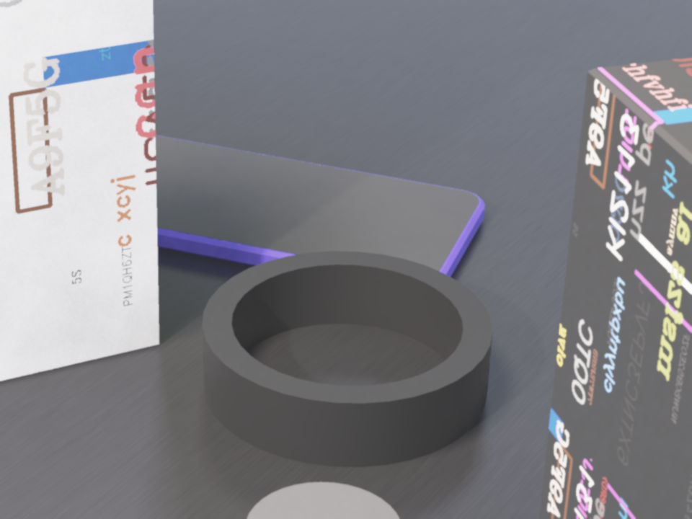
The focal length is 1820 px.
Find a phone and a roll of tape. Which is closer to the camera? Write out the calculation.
Phone: pixel (302, 209), depth ≈ 70.0 cm
Roll of tape: pixel (346, 411), depth ≈ 55.9 cm
Comparison: 55.9 < 70.0
Closer: roll of tape
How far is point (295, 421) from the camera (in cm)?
56.4
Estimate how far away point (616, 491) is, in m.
0.300
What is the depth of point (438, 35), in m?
0.877
